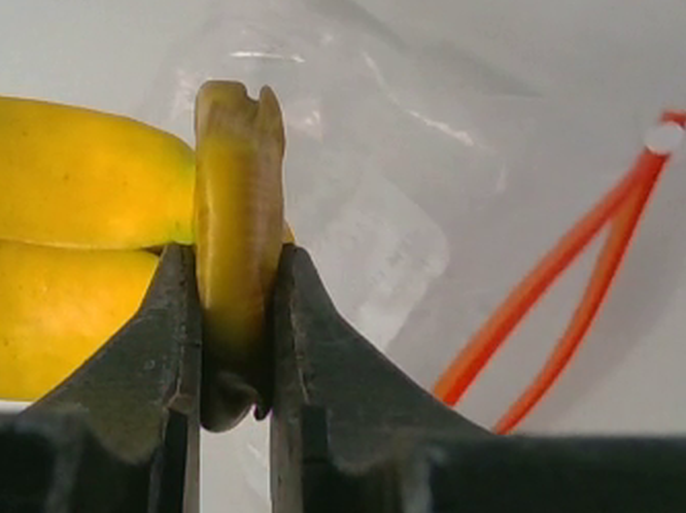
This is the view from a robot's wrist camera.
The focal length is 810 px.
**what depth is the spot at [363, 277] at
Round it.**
34 centimetres.

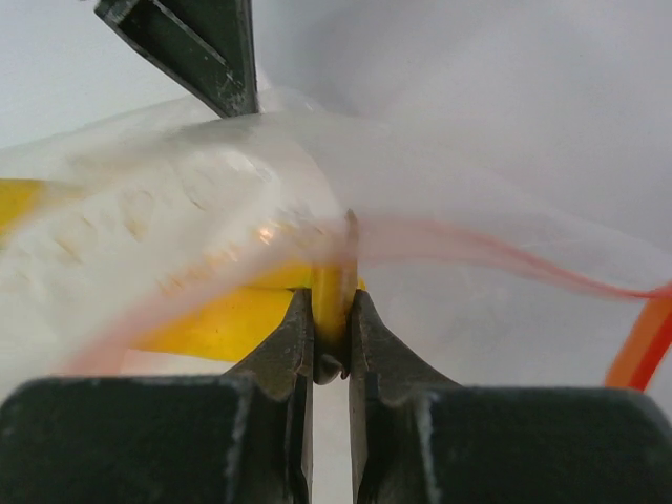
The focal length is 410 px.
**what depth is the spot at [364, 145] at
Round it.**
30 centimetres.

